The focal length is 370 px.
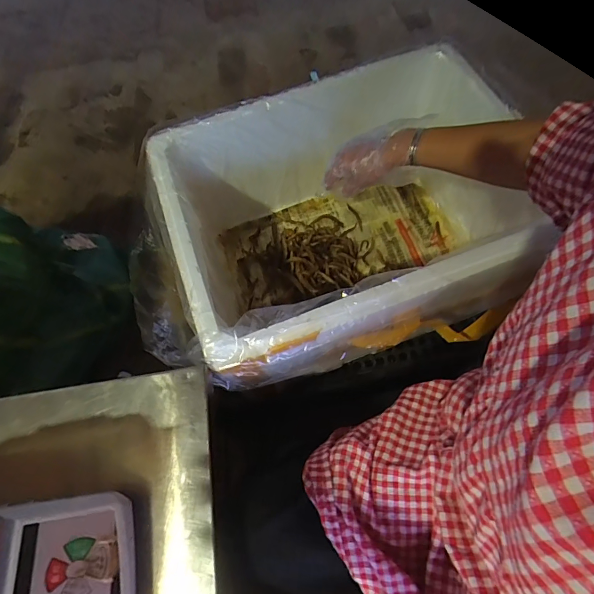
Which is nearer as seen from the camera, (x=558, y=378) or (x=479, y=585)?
(x=558, y=378)

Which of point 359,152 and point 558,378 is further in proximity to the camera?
point 359,152

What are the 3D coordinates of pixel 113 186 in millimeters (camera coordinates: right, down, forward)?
(-648, -391, 1314)

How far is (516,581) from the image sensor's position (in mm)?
218

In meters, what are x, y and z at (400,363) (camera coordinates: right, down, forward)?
(0.224, 0.144, 0.804)

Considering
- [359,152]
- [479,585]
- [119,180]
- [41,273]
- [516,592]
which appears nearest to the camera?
[516,592]

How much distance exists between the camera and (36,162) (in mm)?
1329

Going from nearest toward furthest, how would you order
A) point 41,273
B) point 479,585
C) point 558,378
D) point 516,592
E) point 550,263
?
point 558,378
point 516,592
point 550,263
point 479,585
point 41,273

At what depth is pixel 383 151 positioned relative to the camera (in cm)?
50.9

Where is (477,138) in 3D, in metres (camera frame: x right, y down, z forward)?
(0.209, -0.184, 0.433)

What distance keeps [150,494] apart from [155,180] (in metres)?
0.470

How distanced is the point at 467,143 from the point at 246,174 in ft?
1.494

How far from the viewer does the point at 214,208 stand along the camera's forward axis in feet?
2.774

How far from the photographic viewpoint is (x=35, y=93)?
1.514 meters

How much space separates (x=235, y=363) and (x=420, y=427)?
10.14 inches

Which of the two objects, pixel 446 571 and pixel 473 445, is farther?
pixel 446 571

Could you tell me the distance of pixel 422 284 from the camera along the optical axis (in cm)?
50.7

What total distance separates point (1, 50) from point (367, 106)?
1814 millimetres

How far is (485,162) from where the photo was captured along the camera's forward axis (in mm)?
448

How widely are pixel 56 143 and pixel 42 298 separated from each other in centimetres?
78.4

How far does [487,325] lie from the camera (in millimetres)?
609

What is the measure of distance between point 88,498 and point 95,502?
0.42 inches

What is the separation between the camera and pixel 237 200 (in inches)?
33.38
